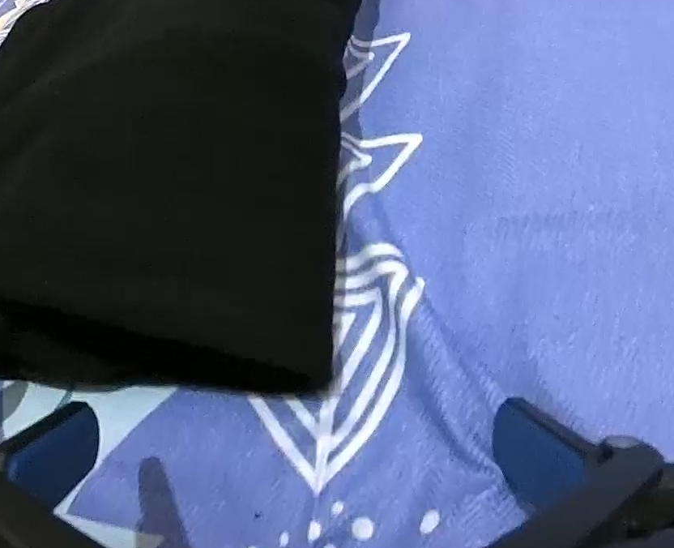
the spot at pixel (244, 306) distance from lens: 166 mm
lens-to-spot at pixel (270, 58) distance: 184 mm
the spot at pixel (638, 139) distance to camera: 183 mm
camera range to the spot at pixel (172, 38): 181 mm
depth to the spot at pixel (632, 108): 190 mm
